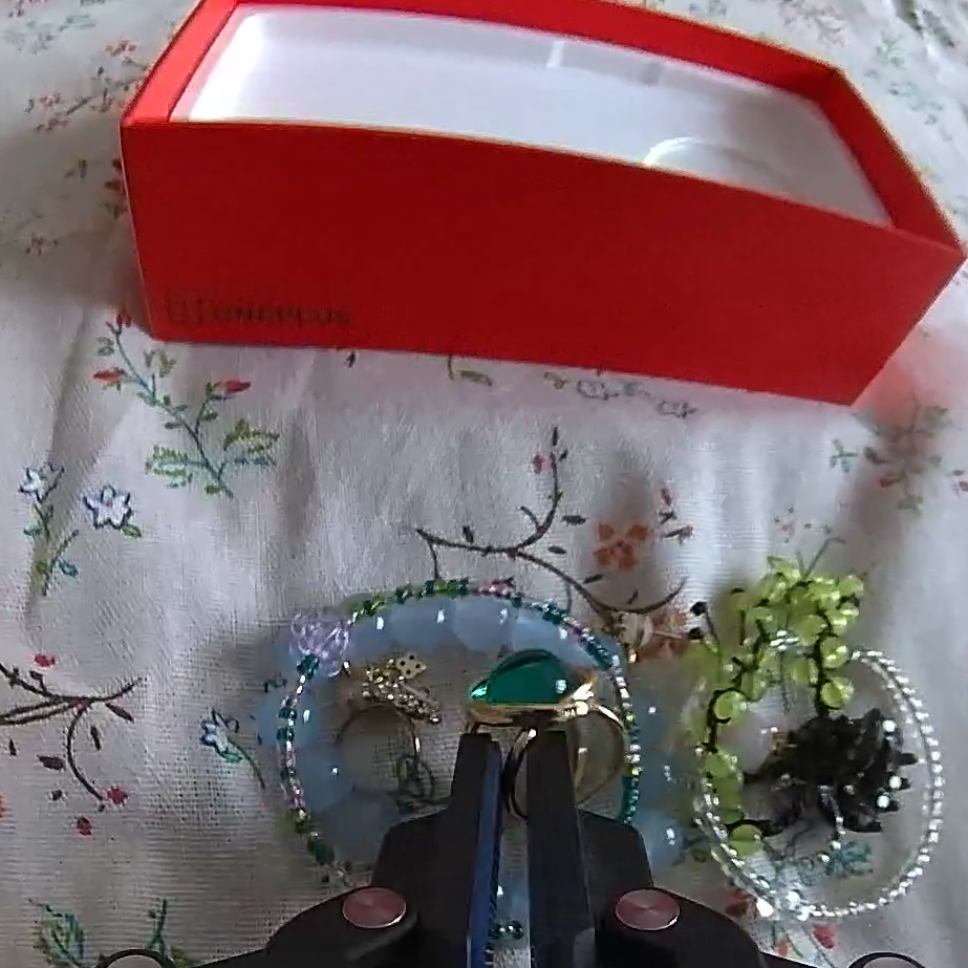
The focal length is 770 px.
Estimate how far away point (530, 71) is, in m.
0.18
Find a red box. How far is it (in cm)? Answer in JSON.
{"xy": [270, 228], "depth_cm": 13.4}
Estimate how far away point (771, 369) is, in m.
0.18
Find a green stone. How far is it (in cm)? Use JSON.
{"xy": [532, 678], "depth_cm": 12.7}
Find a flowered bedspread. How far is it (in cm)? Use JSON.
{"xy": [1, 550], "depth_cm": 12.2}
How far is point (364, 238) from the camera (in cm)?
14.0
